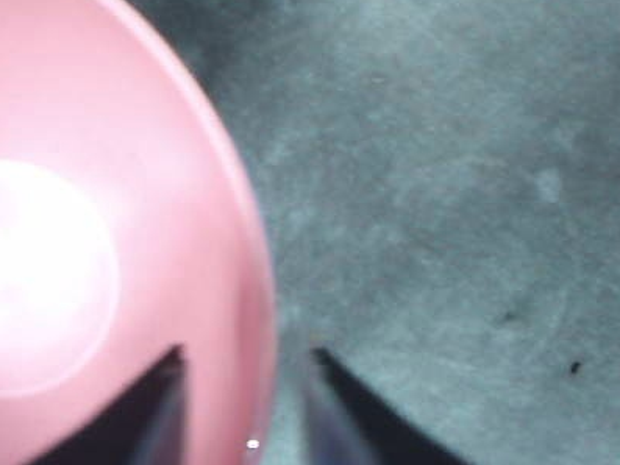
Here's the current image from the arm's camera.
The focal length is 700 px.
Out of the spot at pixel (448, 337) and the spot at pixel (166, 384), the one further from the camera is the spot at pixel (448, 337).
The actual distance between the spot at pixel (573, 431) and the spot at pixel (448, 337) is close to 2 in.
The spot at pixel (166, 384) and the spot at pixel (374, 365) are 5 in apart.
In camera coordinates, the spot at pixel (514, 89) has a depth of 9 in.
The camera sees the spot at pixel (374, 365) at a depth of 9 in.
From the viewpoint of this photo, the spot at pixel (294, 33) is 8 in away.
